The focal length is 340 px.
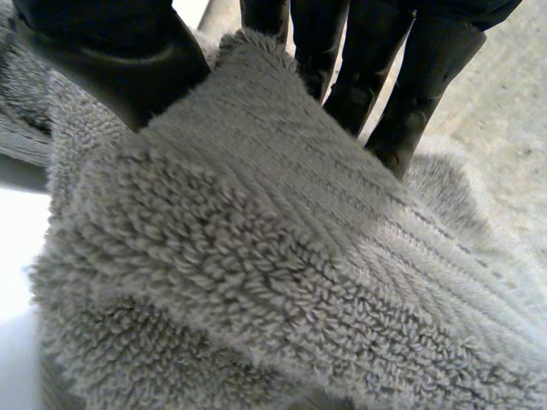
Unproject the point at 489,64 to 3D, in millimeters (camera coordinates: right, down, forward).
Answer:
(303, -191, 461)

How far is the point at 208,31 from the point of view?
756 millimetres

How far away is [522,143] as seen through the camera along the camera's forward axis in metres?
0.446

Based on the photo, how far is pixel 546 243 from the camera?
0.439 meters

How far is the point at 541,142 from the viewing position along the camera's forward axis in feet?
1.425

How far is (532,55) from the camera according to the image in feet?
1.424

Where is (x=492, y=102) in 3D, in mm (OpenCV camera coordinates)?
(307, -137, 461)

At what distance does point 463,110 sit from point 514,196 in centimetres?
13.9

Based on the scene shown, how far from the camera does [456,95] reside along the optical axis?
48.6 centimetres

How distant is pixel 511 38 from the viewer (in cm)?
44.4

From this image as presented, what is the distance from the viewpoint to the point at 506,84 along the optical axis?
451 millimetres

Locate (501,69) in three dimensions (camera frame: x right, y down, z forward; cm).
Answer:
(31.4, -18.0, 45.3)

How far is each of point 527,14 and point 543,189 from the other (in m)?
0.228

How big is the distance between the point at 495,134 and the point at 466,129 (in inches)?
1.45

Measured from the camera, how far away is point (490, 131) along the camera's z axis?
465 mm
